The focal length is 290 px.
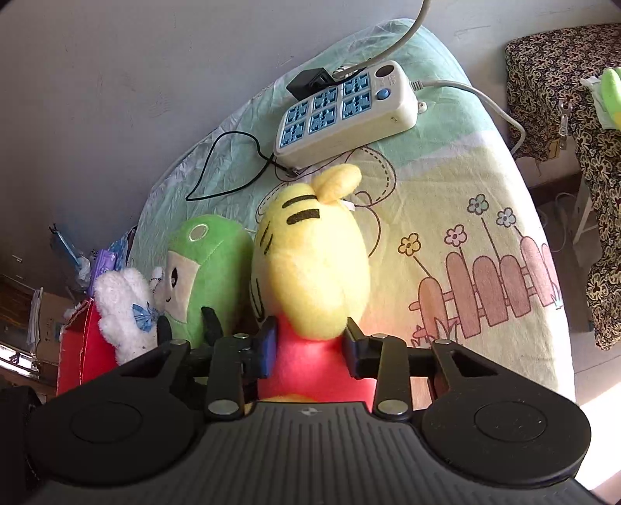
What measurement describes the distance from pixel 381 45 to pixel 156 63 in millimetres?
427

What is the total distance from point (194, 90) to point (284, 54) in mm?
204

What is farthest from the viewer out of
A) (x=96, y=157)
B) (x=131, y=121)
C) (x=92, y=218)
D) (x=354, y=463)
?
(x=92, y=218)

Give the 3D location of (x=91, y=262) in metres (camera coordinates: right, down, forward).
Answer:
(-0.976, 0.046, 1.018)

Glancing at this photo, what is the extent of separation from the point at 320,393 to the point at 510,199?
0.619 feet

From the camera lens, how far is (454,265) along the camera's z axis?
0.620 feet

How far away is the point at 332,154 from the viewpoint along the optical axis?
0.30m

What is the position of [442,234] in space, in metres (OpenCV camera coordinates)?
(0.099, -0.014, 0.203)

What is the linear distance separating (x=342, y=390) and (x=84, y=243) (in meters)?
1.39

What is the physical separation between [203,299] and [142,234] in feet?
1.93

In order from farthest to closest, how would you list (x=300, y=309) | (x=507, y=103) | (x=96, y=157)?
(x=96, y=157) > (x=507, y=103) > (x=300, y=309)

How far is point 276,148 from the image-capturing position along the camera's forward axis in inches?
12.81

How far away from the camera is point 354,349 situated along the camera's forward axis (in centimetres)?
10.3

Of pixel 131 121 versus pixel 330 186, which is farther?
pixel 131 121

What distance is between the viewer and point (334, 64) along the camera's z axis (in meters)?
0.38

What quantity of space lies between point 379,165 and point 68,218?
3.893 ft

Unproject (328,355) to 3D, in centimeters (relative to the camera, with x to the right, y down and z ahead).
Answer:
(0.7, 4.3, 11.5)

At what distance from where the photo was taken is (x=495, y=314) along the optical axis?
15.8cm

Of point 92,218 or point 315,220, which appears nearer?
point 315,220

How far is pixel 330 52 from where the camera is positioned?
40.7cm

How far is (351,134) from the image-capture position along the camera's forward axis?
27.6 centimetres

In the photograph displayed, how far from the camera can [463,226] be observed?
195 mm

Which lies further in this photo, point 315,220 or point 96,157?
point 96,157
